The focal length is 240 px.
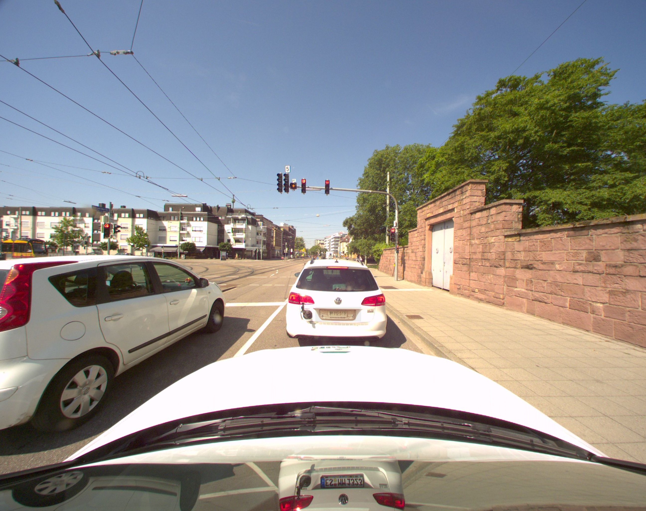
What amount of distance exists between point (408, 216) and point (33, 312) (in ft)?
65.7

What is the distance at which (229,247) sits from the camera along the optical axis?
6606 centimetres

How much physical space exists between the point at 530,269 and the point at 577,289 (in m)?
1.14

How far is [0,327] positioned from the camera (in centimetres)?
183

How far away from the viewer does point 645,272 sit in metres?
3.56

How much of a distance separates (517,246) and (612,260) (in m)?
2.02

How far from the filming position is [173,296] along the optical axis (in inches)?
138

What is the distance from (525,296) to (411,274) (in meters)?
7.86

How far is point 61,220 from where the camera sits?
173 ft

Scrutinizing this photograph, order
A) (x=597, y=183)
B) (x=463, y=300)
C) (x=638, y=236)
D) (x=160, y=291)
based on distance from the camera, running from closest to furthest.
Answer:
(x=160, y=291) → (x=638, y=236) → (x=463, y=300) → (x=597, y=183)

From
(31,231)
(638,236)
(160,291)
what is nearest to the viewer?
(160,291)

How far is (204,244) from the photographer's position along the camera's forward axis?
65094 millimetres

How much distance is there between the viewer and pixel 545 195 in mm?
10755

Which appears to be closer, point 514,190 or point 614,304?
point 614,304

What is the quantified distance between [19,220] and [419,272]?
96.9 meters

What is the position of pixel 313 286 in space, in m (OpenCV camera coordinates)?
(-0.23, 0.50, 3.78)

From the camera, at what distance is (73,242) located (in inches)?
2156

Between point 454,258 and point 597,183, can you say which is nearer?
point 454,258

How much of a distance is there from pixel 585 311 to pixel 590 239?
1.29 metres

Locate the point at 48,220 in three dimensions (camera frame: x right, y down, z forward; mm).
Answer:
(-71329, -8547, 61899)

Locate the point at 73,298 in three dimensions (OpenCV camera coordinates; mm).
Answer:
(-2305, 399, 2197)

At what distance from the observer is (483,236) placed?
722 centimetres

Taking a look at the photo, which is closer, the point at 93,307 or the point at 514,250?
the point at 93,307
